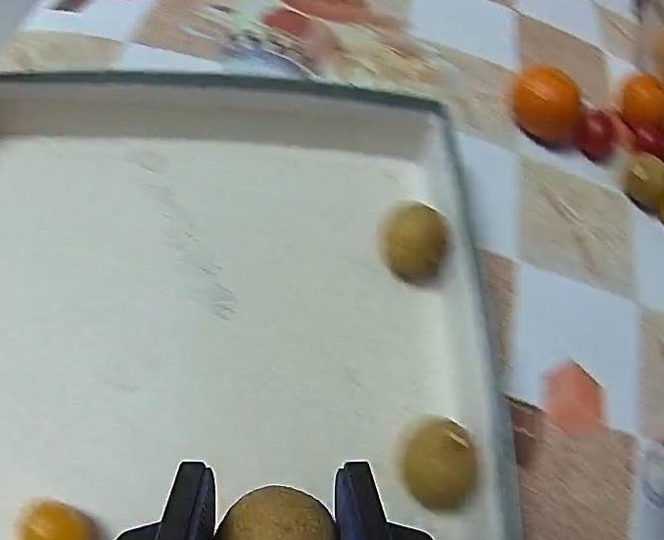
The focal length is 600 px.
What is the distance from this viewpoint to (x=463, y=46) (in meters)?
0.318

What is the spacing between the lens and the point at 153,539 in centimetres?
9.0

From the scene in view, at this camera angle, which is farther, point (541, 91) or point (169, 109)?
point (541, 91)

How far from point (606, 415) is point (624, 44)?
0.891 ft

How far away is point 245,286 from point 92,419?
72 mm

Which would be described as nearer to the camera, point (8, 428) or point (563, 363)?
point (8, 428)

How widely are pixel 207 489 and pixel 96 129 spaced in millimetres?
179

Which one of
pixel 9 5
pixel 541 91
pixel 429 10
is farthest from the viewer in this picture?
pixel 9 5

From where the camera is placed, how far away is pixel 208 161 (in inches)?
9.48

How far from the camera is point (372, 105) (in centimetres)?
24.0

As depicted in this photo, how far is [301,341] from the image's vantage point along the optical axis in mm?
211

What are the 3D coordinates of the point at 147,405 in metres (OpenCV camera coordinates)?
(-0.060, 0.044, 0.187)

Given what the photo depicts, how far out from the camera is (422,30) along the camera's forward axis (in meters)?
0.317

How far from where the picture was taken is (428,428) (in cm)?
18.5

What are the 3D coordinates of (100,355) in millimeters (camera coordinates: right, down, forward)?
(-78, 28, 192)

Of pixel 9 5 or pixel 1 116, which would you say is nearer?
pixel 1 116

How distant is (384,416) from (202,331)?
0.070 meters

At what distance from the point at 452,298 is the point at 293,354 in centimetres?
6.2

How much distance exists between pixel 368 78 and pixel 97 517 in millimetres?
229

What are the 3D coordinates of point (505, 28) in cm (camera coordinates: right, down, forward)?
(10.7, -14.7, 33.6)

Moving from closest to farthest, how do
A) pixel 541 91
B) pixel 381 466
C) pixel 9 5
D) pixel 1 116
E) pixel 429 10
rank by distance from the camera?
1. pixel 381 466
2. pixel 1 116
3. pixel 541 91
4. pixel 429 10
5. pixel 9 5

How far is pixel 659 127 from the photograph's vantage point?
0.995 ft

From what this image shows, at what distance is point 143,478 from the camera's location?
0.176 metres
